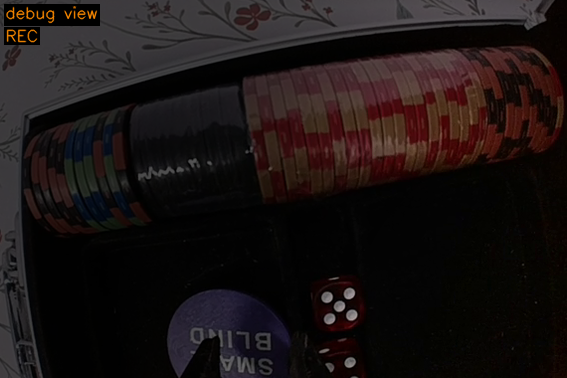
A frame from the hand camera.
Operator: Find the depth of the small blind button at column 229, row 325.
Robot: approx. 104 mm
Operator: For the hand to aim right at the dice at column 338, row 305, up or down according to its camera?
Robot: up
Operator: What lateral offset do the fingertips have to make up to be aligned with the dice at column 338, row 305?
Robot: right by 25 mm
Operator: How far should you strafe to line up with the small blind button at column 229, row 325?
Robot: left by 8 mm
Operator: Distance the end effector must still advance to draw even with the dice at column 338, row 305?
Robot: approx. 7 mm
